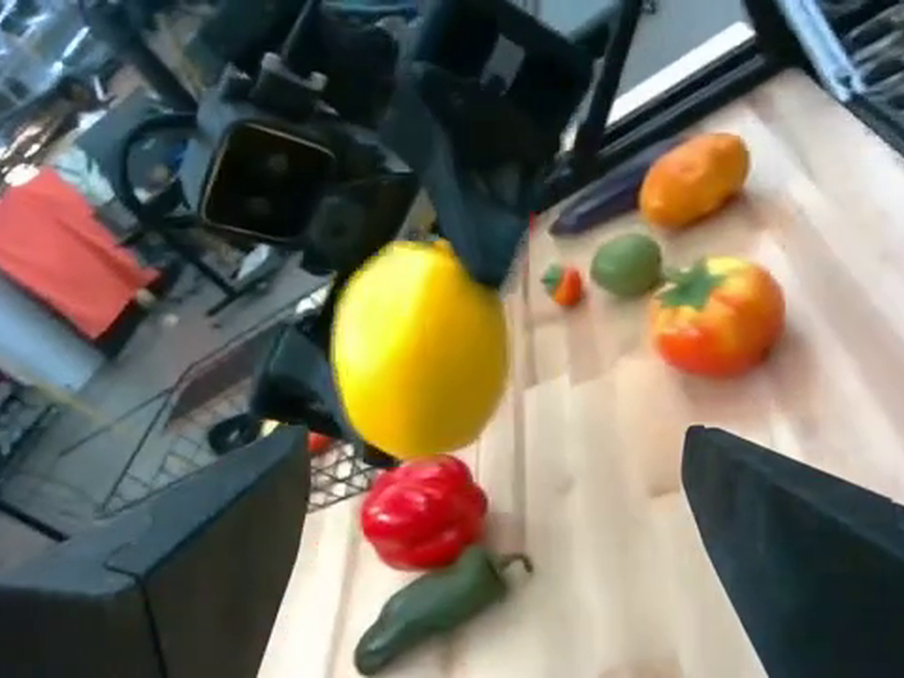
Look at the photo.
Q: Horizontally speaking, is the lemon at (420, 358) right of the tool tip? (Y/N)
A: N
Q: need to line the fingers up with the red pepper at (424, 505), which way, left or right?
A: The red pepper at (424, 505)? left.
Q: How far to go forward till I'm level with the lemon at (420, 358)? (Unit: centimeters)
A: 5 centimeters.
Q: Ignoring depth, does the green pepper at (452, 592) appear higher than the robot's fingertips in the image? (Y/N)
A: N.
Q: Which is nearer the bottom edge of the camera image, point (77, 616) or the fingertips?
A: Point (77, 616) is closer to the bottom edge than the fingertips.
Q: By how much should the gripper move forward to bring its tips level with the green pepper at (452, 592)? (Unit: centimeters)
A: Approximately 21 centimeters.
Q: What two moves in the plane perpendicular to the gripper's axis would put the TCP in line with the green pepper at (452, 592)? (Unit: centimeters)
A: Shift 1 centimeter to the left and 22 centimeters down.
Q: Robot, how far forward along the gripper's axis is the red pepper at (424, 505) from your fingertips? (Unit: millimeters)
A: About 249 millimeters.
